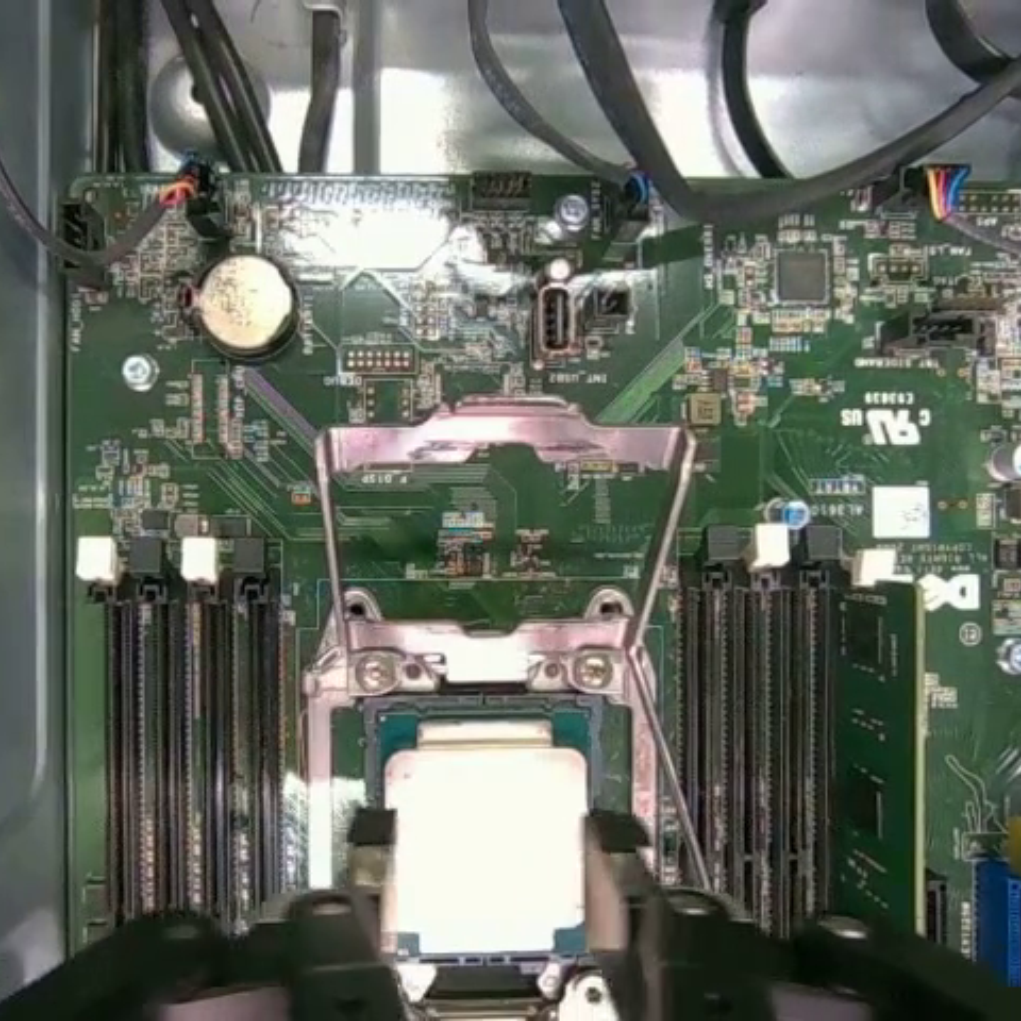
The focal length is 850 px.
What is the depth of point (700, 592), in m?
0.185
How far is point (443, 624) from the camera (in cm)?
18.4
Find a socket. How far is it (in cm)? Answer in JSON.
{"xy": [471, 666], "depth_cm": 18.1}
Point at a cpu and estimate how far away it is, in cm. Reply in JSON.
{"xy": [483, 819], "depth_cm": 17.6}
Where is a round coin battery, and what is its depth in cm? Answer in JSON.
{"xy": [247, 300], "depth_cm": 17.9}
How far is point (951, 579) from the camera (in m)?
0.190
